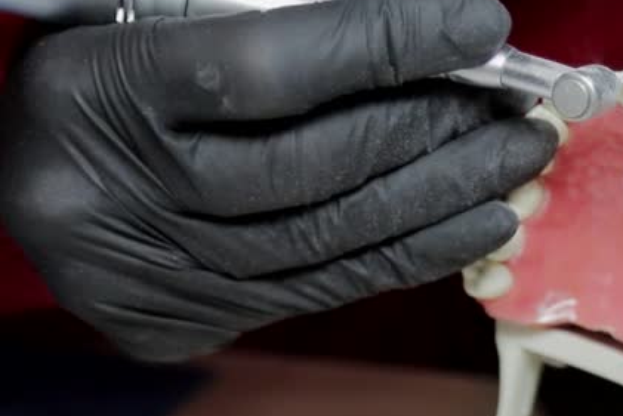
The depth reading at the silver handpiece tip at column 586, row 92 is 0.288 m.
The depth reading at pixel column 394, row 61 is 0.314 m.
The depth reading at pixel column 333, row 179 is 0.327 m.
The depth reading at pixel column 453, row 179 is 0.329 m.
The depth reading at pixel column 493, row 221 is 0.328 m.
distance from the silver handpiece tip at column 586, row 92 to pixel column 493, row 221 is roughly 0.048 m
